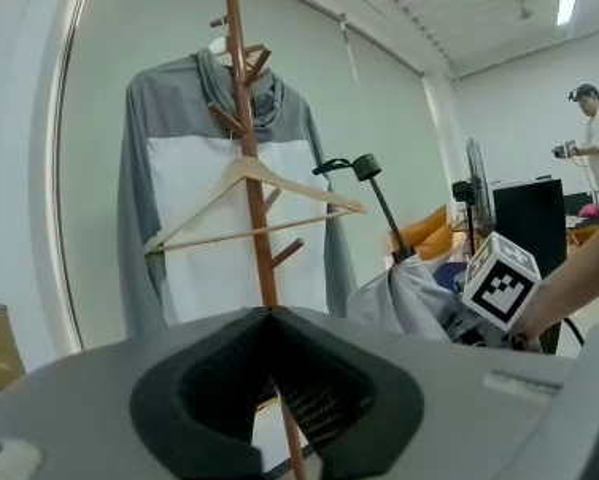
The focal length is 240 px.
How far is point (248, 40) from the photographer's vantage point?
3.034 ft

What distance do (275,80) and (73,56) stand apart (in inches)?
29.24

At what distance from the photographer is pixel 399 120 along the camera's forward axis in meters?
2.029

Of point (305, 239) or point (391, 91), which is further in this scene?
point (391, 91)

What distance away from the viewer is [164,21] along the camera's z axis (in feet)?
2.091

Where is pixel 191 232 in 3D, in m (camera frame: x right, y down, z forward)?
(-0.206, -0.009, 0.435)

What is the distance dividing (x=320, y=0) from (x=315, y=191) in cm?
178.4

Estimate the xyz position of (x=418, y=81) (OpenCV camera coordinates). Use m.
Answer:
(1.638, -1.983, 2.587)

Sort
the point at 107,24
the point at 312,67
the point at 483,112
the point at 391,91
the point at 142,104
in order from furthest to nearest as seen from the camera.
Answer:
the point at 483,112 → the point at 391,91 → the point at 312,67 → the point at 107,24 → the point at 142,104

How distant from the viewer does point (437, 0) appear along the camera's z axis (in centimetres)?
155.5

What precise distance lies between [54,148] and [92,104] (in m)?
0.197

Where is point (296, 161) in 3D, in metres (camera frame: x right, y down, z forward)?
(-0.006, -0.190, 0.561)

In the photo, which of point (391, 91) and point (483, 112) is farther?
point (483, 112)

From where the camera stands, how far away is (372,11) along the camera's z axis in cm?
151.7

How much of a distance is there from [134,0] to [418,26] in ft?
9.807

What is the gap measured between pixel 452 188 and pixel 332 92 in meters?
1.224

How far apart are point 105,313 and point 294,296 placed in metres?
0.588

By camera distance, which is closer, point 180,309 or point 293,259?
point 180,309

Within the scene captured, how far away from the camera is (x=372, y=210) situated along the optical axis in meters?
1.617

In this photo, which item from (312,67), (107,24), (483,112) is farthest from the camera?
(483,112)

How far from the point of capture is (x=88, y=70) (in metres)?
0.493

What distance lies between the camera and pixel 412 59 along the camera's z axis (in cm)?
230.7

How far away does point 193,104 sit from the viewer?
1.299 ft
